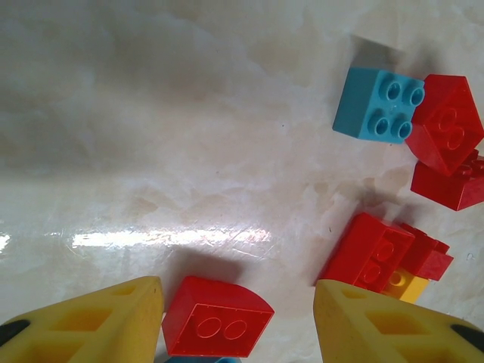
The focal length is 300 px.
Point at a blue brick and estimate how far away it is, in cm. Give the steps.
Position in the image: (378, 104)
Edge pixels: (341, 95), (412, 116)
Apparent size = √((412 - 341)² + (116 - 95)²) = 74 px
True size ≈ 3.6 cm
Depth = focal length × true size / apparent size = 300 × 3.6 / 74 = 14.6 cm
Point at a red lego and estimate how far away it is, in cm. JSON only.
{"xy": [218, 318], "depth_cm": 14.5}
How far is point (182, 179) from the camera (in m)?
0.13
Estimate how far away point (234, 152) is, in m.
0.14
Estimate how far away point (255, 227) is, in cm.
16.0
